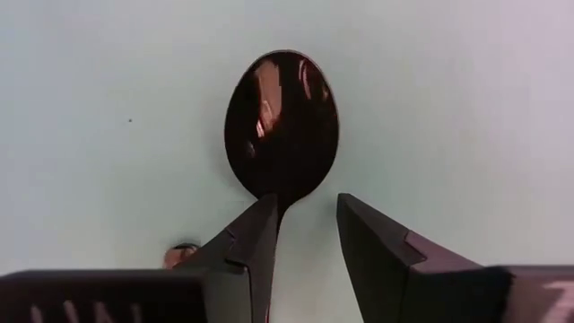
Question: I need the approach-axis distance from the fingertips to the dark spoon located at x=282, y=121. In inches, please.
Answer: 0.4 in

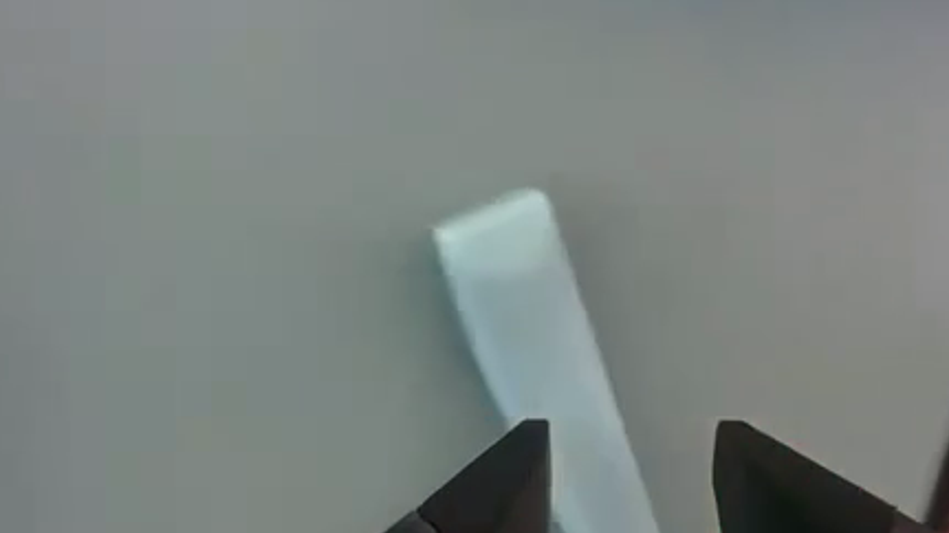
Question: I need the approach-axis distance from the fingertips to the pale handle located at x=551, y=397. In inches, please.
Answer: 0.8 in

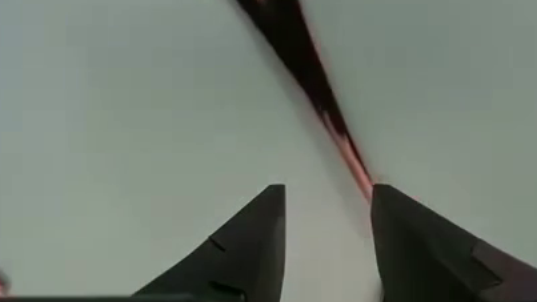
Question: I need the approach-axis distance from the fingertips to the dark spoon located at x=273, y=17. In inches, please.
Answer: 1.1 in

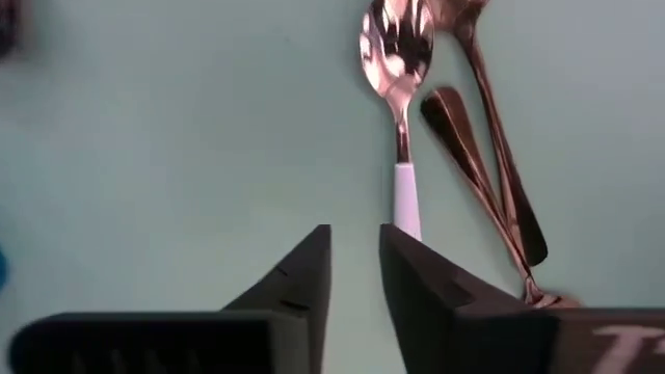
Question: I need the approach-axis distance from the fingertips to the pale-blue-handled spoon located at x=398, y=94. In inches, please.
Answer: 2.2 in

